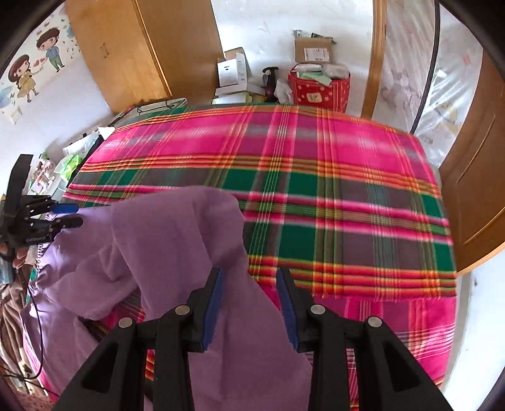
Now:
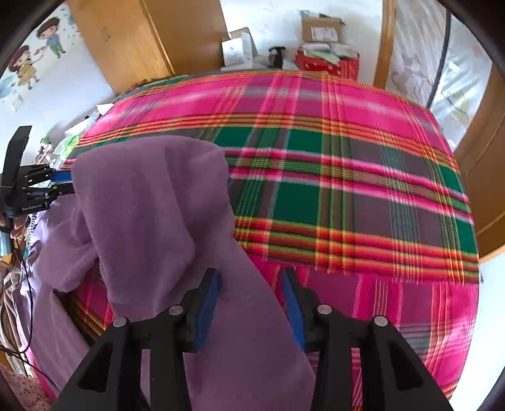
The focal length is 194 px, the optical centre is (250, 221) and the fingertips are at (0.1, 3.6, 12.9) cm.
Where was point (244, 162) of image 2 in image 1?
[252, 206]
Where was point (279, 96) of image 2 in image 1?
[279, 136]
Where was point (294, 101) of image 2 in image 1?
[292, 141]
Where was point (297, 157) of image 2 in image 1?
[296, 201]
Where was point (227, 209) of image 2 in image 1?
[242, 250]
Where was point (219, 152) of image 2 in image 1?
[235, 204]
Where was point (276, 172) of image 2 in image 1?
[280, 215]
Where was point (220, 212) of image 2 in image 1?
[237, 254]
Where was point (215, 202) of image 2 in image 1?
[233, 246]
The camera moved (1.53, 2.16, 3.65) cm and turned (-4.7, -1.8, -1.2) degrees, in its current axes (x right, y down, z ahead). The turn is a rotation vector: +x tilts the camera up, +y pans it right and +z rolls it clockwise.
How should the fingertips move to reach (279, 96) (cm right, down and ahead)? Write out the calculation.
Same point in image 1: (279, 136)
Lens distortion: too large to triangulate
Estimated depth ≈ 22.5 cm
Right of the camera ≈ 4.1 cm
Down from the camera ≈ -17.3 cm
Offset = (right, down, depth) - fingertips = (4.1, -17.3, 22.5) - (0.1, 3.6, 12.9) = (4.0, -20.9, 9.6) cm
Would closing now pinch that exact spot? no
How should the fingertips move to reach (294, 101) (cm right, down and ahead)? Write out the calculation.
Same point in image 1: (292, 141)
Lens distortion: too large to triangulate
Estimated depth ≈ 21.6 cm
Right of the camera ≈ 5.9 cm
Down from the camera ≈ -15.9 cm
Offset = (right, down, depth) - fingertips = (5.9, -15.9, 21.6) - (0.1, 3.6, 12.9) = (5.8, -19.5, 8.7) cm
Would closing now pinch that exact spot? no
